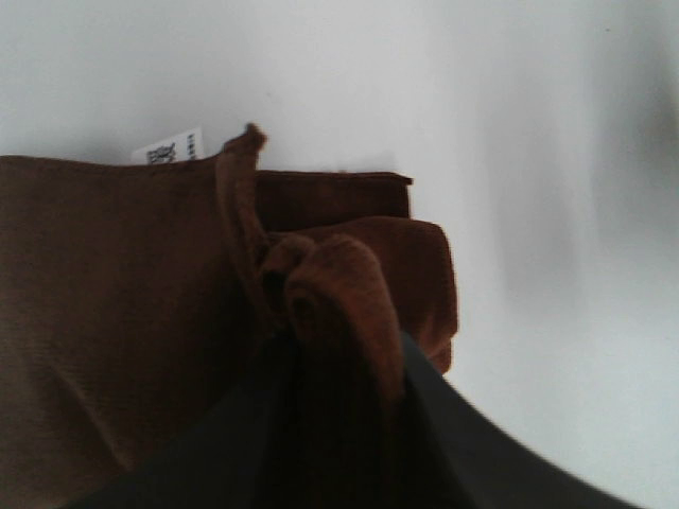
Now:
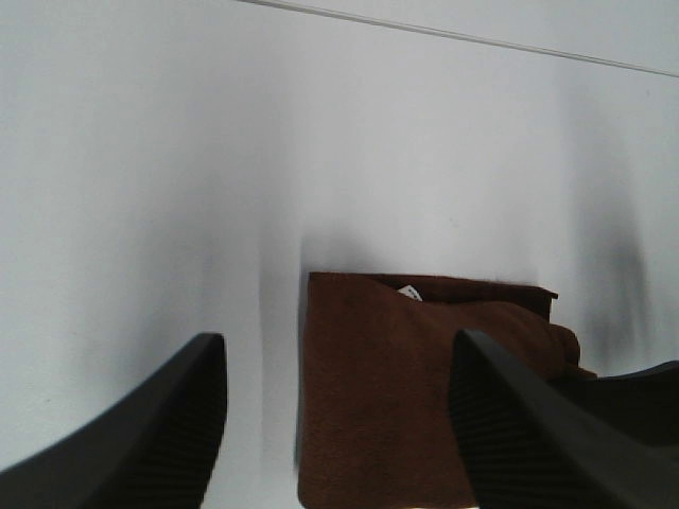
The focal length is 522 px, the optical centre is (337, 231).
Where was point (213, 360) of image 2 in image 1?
on the gripper
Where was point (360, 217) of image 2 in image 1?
[124, 101]
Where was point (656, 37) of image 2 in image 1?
out of view
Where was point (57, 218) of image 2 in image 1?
out of view
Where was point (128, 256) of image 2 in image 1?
out of view
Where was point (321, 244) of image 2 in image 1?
[66, 142]
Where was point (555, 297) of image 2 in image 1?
[409, 182]
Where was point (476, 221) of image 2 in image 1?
[303, 96]
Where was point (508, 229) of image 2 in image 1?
[349, 104]
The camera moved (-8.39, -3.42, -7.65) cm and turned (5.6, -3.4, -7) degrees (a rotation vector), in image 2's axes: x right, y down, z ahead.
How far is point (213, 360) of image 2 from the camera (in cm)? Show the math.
Same point in image 1: it moves with the camera, so can't triangulate
Estimated depth: about 10.7 cm
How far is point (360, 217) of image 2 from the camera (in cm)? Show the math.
Same point in image 1: (124, 101)
Lens distortion: small
With the camera's turn undone = (124, 101) rotated by (-5.6, 3.4, 7) degrees = (177, 134)
Parallax in x = 177 - 360 = -183 px
Pixels from centre = 177 - 337 = -160 px
Depth = (focal length * move right - pixels from centre * move ahead) / parallax = (522 * (-8.39) - (-160) * (-7.65)) / (-183) = (-4379.58 - 1224) / (-183) = -5603.58 / (-183) = 30.6 cm
